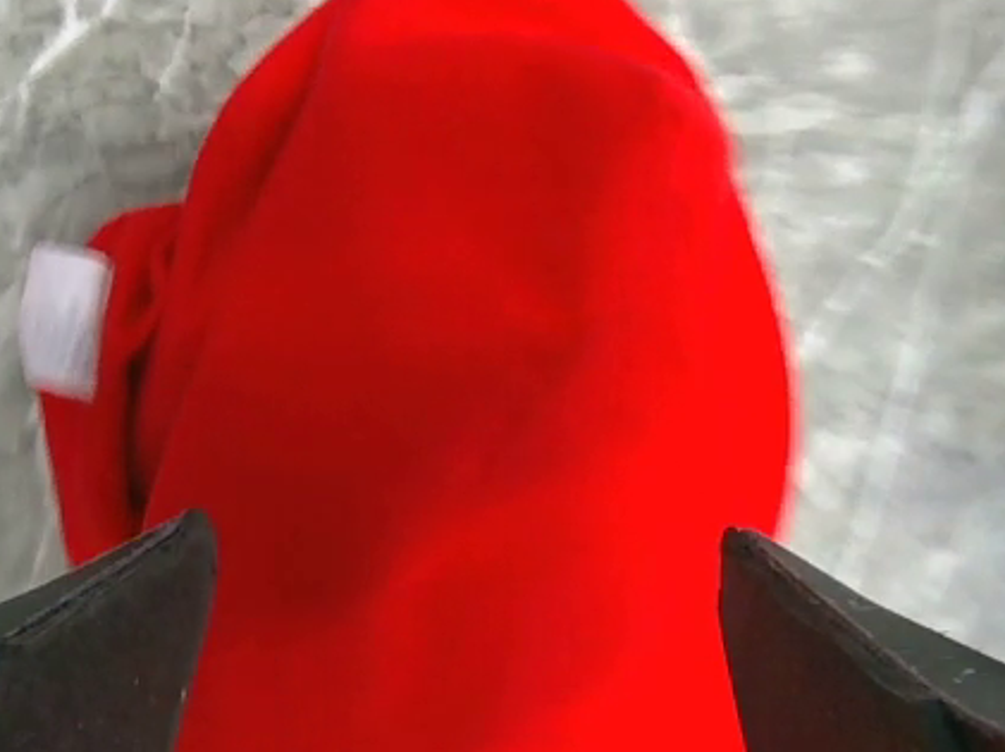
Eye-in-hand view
Find the distance between the cloth and the camera. Give it in cm. Round it. Just the number.
18
Need to know how long the white label is before moving on. Give it in cm. Round it. Just the number.
3
the white label broader than 3 cm
Nope
Tell me the distance from the camera to the white label. Give it in cm. Round it. Just the number.
18
